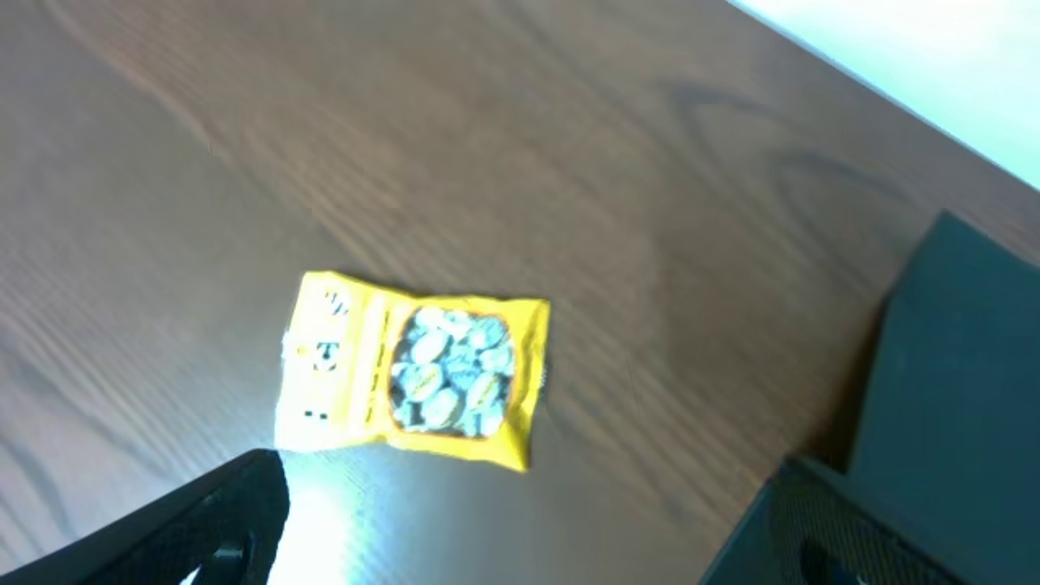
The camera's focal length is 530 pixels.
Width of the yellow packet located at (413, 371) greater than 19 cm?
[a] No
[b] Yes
a
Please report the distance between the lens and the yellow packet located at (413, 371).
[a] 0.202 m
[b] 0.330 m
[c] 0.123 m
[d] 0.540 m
b
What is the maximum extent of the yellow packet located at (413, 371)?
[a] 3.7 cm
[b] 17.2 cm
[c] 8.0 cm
b
